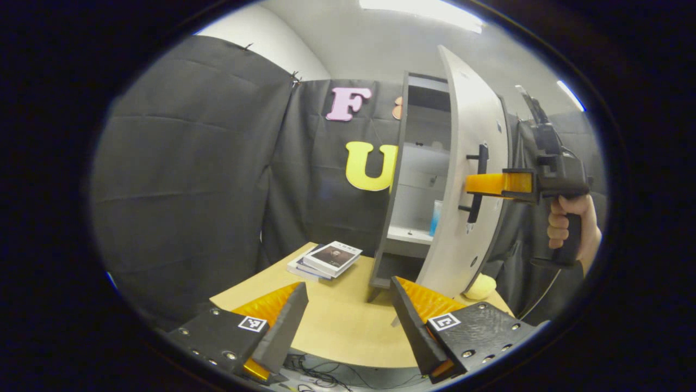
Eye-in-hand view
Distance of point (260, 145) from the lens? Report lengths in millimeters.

Maybe 1000 millimeters.

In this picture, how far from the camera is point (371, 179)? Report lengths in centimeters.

Depth: 105.4 centimeters.

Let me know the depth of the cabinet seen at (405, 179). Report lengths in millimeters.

Close to 791 millimeters.

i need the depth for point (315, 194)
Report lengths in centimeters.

About 112.5 centimeters from the camera.

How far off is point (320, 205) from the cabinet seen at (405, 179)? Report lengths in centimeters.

It's about 58.2 centimeters.

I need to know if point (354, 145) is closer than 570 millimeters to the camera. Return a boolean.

false

